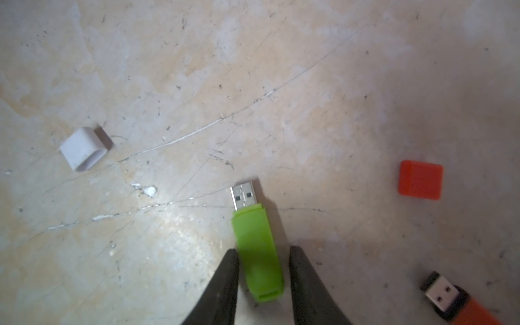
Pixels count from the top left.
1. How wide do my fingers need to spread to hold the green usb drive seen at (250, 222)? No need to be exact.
approx. 2 centimeters
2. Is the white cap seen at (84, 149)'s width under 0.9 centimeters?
no
